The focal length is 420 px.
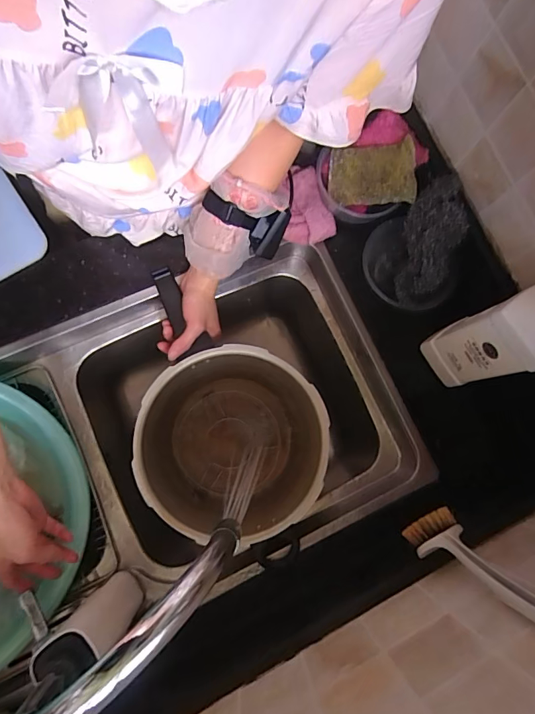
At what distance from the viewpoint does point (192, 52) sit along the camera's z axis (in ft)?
0.886

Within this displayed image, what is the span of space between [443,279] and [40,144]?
50.5 cm

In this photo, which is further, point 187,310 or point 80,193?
point 187,310

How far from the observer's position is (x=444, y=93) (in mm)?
530

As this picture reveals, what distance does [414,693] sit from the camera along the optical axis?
0.338 meters

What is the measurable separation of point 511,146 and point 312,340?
0.445 m

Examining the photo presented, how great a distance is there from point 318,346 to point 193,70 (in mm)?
589

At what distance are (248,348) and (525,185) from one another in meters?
0.383

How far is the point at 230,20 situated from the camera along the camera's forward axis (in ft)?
0.824

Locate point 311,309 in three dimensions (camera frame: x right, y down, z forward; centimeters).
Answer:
(7.9, -8.5, 76.0)

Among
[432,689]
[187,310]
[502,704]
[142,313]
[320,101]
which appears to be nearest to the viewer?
[502,704]

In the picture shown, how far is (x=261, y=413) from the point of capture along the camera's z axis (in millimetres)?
694

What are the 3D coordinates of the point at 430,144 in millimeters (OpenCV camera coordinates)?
(226, -296, 589)

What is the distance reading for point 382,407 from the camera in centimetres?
64.8

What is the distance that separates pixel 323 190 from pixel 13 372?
0.522m

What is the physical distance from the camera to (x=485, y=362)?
51.3cm

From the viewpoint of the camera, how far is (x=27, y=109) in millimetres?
311

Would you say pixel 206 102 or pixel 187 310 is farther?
pixel 187 310

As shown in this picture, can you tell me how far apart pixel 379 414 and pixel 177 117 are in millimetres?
493

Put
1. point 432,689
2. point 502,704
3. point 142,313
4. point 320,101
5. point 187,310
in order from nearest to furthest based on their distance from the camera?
point 502,704 < point 432,689 < point 320,101 < point 187,310 < point 142,313

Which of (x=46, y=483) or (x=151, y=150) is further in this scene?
(x=46, y=483)

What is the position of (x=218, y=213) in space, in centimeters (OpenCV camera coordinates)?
(-6.1, -17.7, 52.2)

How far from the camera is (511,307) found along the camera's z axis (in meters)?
0.438
